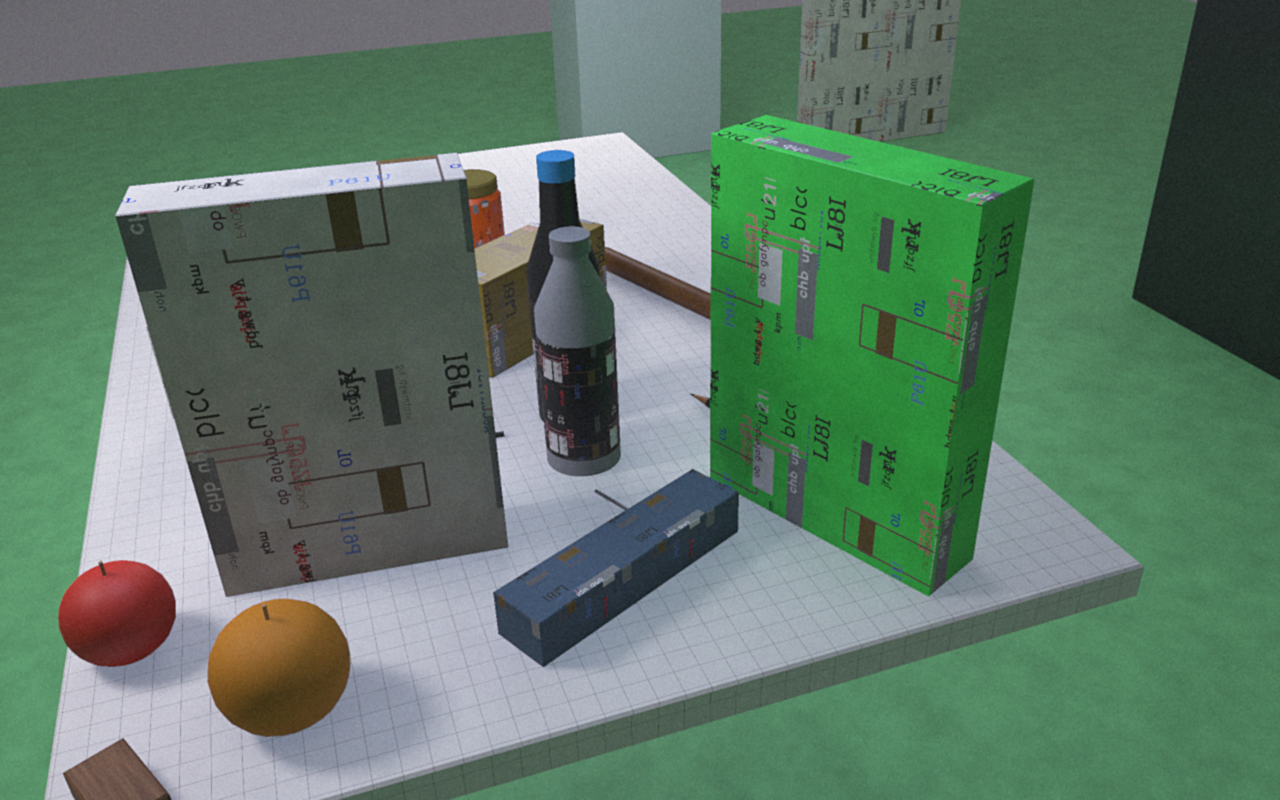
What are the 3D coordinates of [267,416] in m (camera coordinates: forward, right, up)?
(0.690, -0.238, -0.011)

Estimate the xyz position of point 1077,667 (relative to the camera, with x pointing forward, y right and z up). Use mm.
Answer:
(1511, 612, -374)

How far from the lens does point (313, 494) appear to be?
72.6 cm

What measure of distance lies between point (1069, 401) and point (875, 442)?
1.578 m

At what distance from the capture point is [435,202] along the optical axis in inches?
25.54

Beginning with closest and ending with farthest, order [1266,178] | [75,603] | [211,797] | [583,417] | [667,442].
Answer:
[211,797] < [75,603] < [583,417] < [667,442] < [1266,178]

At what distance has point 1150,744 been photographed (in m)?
1.390

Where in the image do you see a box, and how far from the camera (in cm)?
(323,364), 68.2 cm

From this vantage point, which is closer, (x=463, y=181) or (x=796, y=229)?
(x=463, y=181)

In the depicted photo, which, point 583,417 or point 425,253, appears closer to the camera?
point 425,253

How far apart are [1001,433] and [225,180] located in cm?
167.9

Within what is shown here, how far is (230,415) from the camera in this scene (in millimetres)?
683

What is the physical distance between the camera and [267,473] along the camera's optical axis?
71.0cm

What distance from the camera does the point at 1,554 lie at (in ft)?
5.918

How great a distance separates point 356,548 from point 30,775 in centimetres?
95.4

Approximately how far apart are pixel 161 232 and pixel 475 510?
0.907ft

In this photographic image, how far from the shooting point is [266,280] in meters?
0.647

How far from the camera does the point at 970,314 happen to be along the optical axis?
62.3cm
